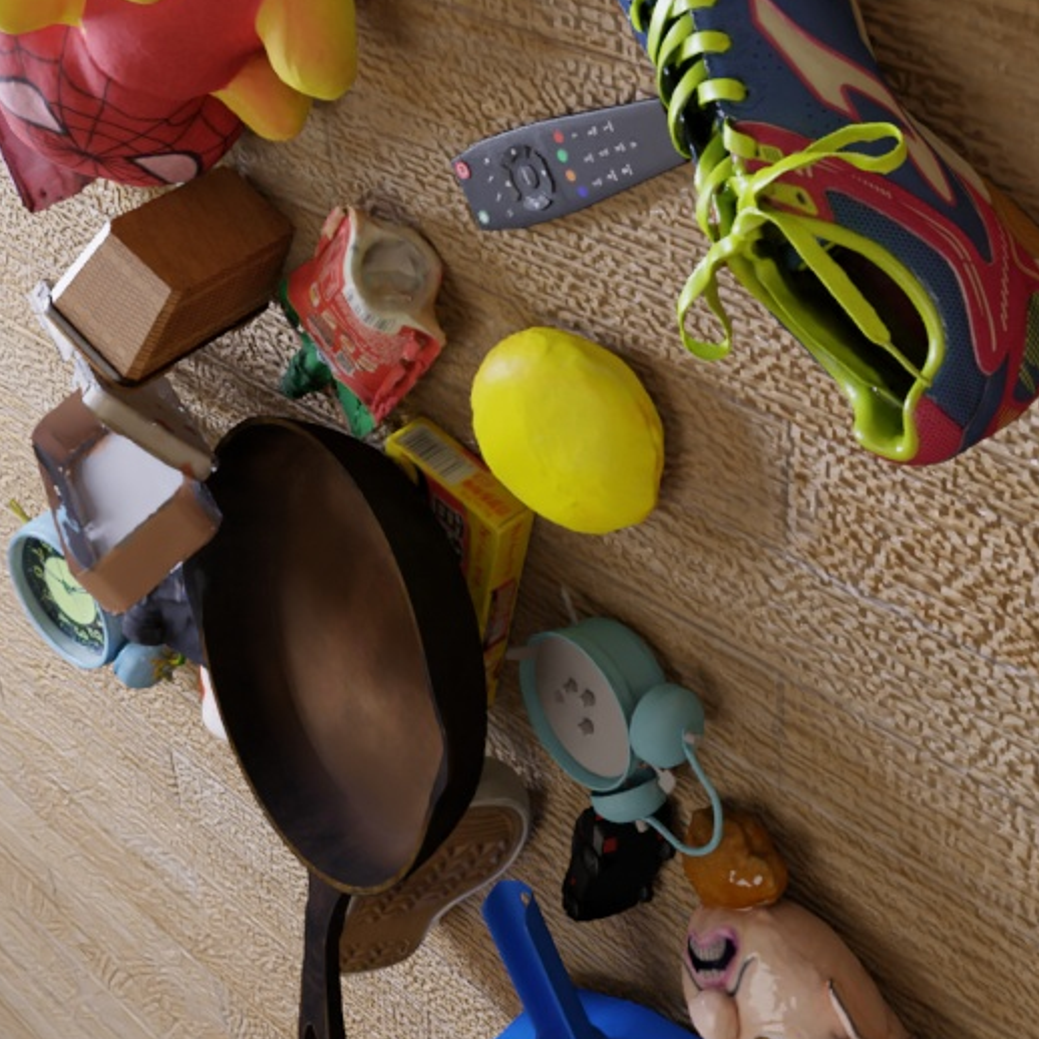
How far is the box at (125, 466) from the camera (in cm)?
94.8
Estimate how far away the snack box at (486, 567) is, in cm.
88.6
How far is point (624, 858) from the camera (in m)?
0.852
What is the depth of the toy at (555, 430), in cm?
75.3
